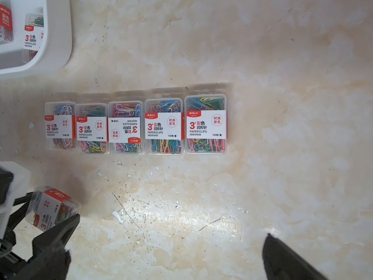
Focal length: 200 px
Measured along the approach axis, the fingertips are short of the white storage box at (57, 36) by 9.4in.
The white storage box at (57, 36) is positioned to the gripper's left.
